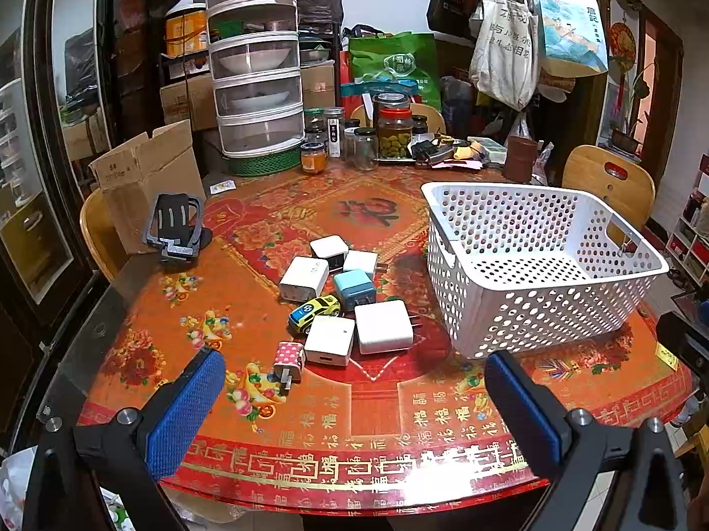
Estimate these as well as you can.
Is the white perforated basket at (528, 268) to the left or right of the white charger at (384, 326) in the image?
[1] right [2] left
1
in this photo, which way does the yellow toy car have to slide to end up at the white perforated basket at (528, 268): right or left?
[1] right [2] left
1
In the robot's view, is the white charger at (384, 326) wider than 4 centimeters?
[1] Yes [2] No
1
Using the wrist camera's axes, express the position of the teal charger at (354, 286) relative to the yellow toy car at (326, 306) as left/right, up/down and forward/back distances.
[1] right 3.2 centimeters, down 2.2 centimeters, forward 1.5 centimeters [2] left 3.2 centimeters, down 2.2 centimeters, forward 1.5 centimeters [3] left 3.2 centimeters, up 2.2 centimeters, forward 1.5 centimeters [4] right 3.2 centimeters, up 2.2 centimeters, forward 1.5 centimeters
4
